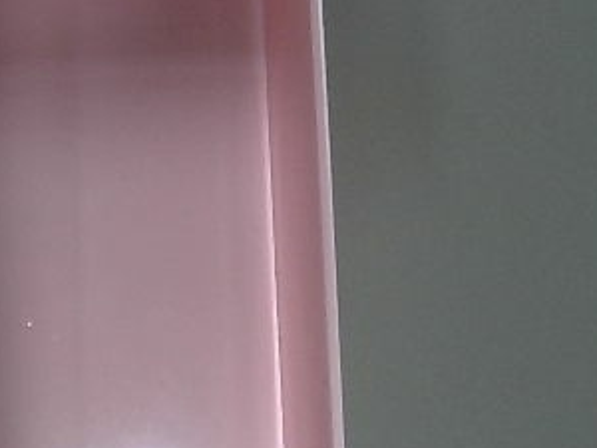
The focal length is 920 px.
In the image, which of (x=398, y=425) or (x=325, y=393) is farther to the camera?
(x=398, y=425)

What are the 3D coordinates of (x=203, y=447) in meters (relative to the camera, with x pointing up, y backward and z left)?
(-0.098, -0.405, 0.042)

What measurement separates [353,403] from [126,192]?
137 mm

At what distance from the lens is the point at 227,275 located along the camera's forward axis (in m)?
0.407

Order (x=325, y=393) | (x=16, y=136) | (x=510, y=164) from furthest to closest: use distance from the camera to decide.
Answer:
(x=510, y=164)
(x=16, y=136)
(x=325, y=393)

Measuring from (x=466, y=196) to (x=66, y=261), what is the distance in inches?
7.10

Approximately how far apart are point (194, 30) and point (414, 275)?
147 mm

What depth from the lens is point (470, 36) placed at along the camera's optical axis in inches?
16.68

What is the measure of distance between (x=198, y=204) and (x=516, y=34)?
0.530ft

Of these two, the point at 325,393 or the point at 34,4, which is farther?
the point at 34,4

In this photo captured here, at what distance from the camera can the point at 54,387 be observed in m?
0.398

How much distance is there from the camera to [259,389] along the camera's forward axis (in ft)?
1.341

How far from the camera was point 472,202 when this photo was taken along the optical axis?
422mm

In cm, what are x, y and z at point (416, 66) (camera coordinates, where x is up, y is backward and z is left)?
(7.1, -42.1, -5.2)

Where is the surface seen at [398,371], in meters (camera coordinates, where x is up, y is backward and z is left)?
(-0.065, -0.418, -0.044)

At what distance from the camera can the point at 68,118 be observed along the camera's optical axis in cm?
40.0

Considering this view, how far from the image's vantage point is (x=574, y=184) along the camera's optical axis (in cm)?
42.8

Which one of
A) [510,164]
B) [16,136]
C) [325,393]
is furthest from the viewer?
[510,164]

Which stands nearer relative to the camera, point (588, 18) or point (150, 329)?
point (150, 329)

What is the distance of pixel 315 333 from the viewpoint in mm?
330

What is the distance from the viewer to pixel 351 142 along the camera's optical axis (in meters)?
0.417

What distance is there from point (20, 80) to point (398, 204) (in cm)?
17.8

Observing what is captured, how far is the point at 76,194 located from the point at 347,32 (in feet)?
0.463
